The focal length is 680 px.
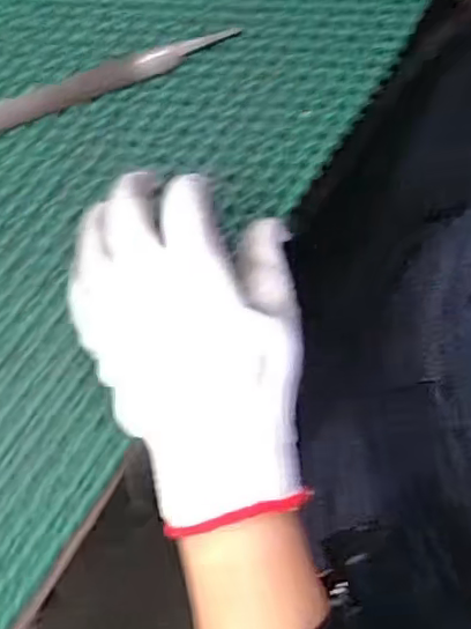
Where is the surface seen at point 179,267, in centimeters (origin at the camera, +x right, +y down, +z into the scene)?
(-2.6, -2.2, 31.2)

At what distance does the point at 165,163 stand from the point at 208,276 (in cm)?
11.6

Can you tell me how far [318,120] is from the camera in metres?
0.409

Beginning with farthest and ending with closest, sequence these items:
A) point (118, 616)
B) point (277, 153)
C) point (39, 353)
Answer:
point (118, 616) → point (277, 153) → point (39, 353)

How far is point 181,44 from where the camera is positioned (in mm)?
420

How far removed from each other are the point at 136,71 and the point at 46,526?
0.886ft

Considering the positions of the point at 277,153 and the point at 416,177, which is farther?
the point at 416,177

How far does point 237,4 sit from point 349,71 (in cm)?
8.8

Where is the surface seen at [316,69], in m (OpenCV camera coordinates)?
(0.051, -0.153, 0.419)

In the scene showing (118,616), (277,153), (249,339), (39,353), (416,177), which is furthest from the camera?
(118,616)

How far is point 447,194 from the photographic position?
601mm

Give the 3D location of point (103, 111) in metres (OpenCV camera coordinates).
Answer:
(-0.082, -0.126, 0.409)

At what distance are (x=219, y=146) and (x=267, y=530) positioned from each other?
0.726 feet

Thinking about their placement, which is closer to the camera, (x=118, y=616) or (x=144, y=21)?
(x=144, y=21)

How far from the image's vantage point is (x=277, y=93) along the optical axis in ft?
1.362

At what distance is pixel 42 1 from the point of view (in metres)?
0.430

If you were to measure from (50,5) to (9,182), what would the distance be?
132mm

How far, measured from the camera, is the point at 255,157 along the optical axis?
401 millimetres

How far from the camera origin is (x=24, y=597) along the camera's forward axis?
331mm

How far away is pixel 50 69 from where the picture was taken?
1.366ft

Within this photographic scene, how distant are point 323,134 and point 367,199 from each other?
21.9 centimetres

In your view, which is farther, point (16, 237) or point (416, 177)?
point (416, 177)

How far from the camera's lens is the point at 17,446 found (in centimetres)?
35.3
